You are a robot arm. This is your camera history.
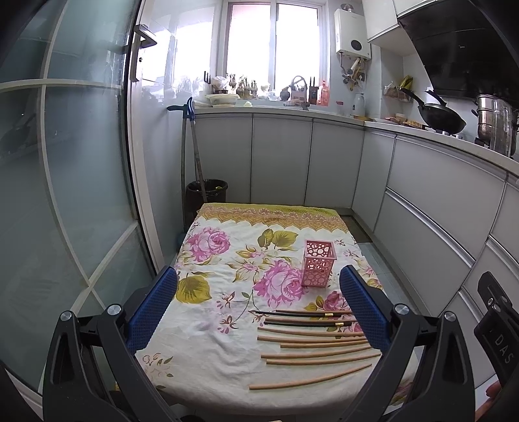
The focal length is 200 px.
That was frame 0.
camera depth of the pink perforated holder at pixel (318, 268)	46 centimeters.
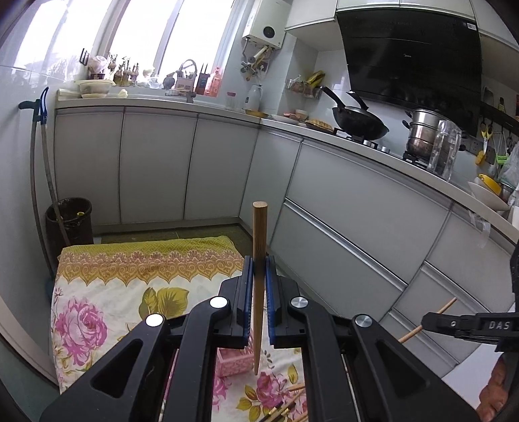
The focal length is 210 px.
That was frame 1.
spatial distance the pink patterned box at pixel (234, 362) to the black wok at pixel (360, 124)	106 centimeters.
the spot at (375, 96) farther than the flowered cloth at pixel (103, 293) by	65 centimeters.
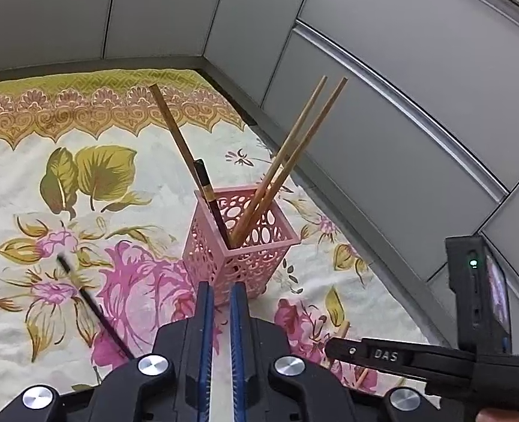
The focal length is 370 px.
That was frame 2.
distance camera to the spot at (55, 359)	27 centimeters.
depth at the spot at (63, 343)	29 centimeters.
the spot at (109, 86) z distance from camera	57 centimeters.
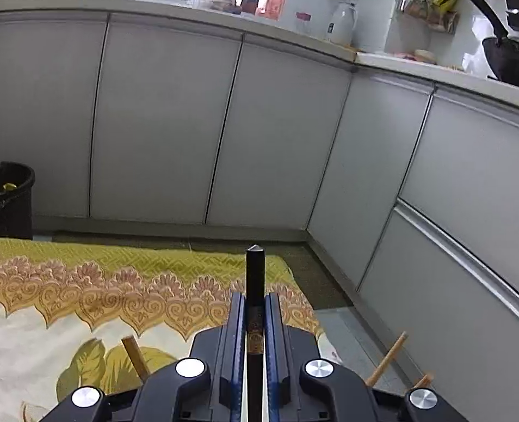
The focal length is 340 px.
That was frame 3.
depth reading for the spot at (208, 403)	7 centimeters.
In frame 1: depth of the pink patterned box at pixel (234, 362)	28 centimeters.
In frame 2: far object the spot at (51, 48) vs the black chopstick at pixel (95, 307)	The spot at (51, 48).
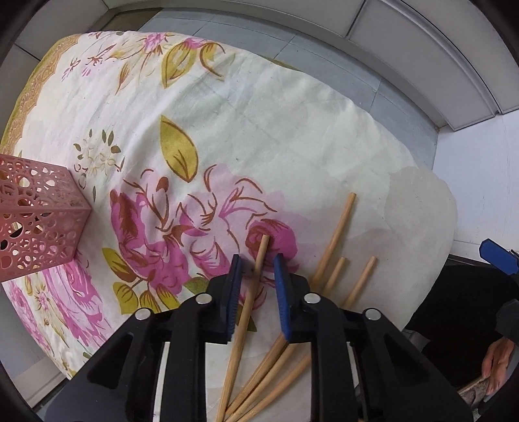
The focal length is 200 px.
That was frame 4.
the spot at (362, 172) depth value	12 centimeters.
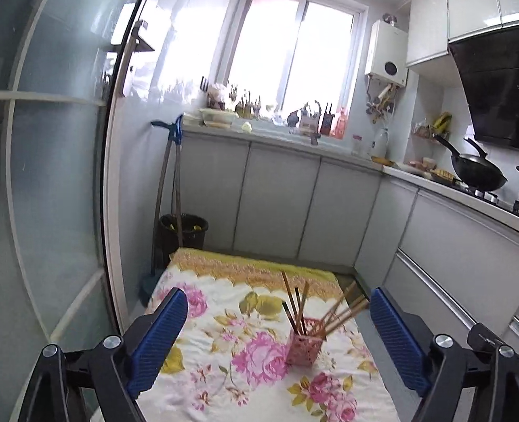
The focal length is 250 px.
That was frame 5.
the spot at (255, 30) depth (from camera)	173 centimeters.
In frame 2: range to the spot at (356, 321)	42 centimeters.
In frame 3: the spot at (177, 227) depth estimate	114 centimeters.
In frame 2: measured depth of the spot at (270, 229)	36 centimeters.
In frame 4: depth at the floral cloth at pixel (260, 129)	12 centimeters.
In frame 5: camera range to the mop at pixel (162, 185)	95 centimeters.
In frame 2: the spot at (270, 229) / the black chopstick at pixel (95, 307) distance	19 centimeters.
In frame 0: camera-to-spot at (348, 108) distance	159 centimeters.
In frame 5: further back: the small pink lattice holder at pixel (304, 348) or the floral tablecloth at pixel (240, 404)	The small pink lattice holder.
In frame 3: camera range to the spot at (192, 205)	112 centimeters.
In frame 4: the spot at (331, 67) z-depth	43 centimeters.
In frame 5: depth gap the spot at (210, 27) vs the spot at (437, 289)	51 centimeters.
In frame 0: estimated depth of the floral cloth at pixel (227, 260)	58 centimeters.
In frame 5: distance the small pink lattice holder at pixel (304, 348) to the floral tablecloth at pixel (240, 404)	19 centimeters.
